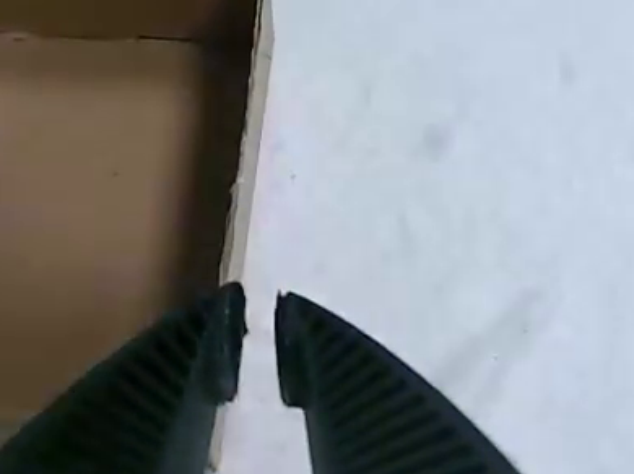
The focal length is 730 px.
> Judging from the image, how far is the point at x=415, y=268 from the point at x=34, y=75, in inches? Number only.
6.3
> What is the direct line distance between the point at x=59, y=450 and the point at x=243, y=210, in inches? Number only.
5.0
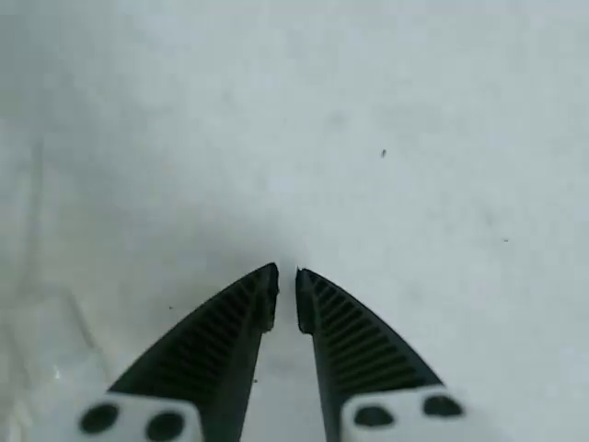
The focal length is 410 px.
> Judging from the image, how far is the point at x=568, y=330 from the point at x=250, y=217, in inches? Number only.
4.9
> What is the direct line distance between the point at x=348, y=335 and the point at x=494, y=191, in inches? Number only.
3.1
